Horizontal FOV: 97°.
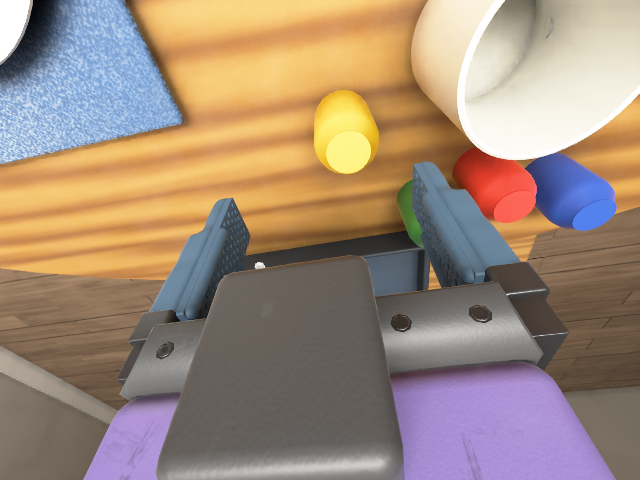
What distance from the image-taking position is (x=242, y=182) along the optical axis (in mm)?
261

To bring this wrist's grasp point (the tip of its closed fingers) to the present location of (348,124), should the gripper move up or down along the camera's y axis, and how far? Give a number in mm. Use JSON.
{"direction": "up", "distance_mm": 49}

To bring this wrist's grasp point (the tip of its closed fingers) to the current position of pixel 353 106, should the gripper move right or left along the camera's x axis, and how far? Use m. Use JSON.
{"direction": "right", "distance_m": 0.019}

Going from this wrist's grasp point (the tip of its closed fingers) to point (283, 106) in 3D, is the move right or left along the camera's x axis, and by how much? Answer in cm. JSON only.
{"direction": "left", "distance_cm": 3.0}

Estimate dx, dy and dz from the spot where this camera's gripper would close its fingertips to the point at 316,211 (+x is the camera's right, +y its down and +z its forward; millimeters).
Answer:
(-6, -8, 125)

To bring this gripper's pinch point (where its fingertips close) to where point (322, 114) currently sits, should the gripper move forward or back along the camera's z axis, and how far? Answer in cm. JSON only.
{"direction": "forward", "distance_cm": 3.2}

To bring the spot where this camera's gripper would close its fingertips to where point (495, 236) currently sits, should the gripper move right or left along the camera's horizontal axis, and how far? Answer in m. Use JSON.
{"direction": "right", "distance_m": 0.056}

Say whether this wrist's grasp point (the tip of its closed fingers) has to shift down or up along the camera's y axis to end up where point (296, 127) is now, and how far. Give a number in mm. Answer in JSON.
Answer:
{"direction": "up", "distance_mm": 70}

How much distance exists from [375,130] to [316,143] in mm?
38

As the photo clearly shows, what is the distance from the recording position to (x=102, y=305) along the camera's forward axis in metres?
1.668

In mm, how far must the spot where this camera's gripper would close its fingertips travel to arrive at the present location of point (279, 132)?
106

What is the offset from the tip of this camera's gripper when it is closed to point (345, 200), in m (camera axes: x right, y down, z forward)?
(0.022, -0.018, 0.117)

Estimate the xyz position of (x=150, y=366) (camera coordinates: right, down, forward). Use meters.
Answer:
(-0.043, 0.032, 0.072)

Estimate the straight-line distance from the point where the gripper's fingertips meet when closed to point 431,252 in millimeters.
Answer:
62

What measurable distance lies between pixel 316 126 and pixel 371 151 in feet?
0.135

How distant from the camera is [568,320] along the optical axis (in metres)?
1.794

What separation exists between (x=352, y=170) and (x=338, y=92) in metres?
0.066

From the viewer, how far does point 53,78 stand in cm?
19.4

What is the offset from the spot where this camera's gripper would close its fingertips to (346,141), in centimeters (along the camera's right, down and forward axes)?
(1.4, -4.0, 1.6)

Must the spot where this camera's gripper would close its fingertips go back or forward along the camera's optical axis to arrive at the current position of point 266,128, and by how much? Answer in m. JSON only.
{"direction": "forward", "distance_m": 0.072}
